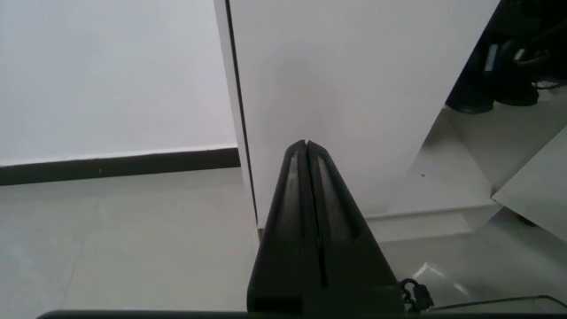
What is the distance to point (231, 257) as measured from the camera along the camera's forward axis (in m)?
0.52

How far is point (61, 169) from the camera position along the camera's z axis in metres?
0.56

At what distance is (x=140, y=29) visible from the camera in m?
0.41

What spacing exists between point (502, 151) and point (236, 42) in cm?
43.5

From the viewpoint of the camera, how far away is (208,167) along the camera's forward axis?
1.980 feet

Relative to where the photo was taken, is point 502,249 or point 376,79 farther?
point 502,249

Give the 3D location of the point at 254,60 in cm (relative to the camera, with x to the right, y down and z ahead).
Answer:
(-2.2, -8.0, 22.7)

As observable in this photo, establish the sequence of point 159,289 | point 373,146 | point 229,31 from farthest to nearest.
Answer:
point 159,289, point 373,146, point 229,31

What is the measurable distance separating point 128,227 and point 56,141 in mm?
203

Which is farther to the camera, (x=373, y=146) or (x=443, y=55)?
(x=373, y=146)

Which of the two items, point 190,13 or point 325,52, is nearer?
point 325,52

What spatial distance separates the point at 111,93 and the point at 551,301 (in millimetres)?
818

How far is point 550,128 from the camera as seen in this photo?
1.186 feet

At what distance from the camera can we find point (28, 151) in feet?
1.75

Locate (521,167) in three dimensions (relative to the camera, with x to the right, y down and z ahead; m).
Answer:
(0.341, 0.007, 0.407)

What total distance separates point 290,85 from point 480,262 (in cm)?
51.5

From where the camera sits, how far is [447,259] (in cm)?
52.5

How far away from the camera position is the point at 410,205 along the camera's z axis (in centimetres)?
44.7

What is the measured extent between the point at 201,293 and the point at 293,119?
360 millimetres

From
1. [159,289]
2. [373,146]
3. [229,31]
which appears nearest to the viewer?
[229,31]

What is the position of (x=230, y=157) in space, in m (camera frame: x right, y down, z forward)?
(-0.105, -0.010, 0.593)

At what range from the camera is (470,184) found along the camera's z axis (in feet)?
1.53

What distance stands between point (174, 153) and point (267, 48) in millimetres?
406
